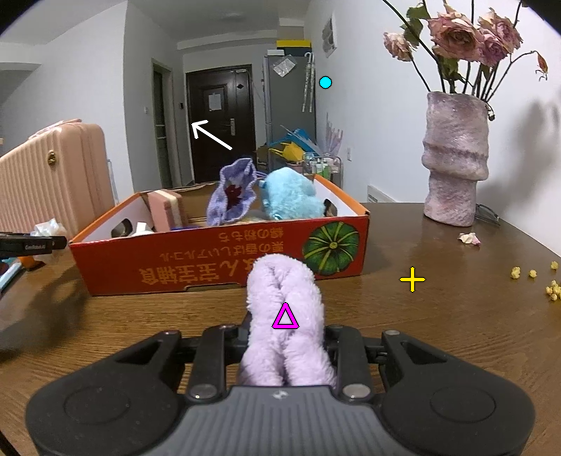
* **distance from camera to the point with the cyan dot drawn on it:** 2.034 m.
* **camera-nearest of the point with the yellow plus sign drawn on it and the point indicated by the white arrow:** The point with the yellow plus sign drawn on it.
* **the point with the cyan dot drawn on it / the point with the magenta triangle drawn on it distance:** 2.549 m.
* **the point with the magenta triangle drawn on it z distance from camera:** 0.101 m.
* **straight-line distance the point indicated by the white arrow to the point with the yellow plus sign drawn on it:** 4.770 m.
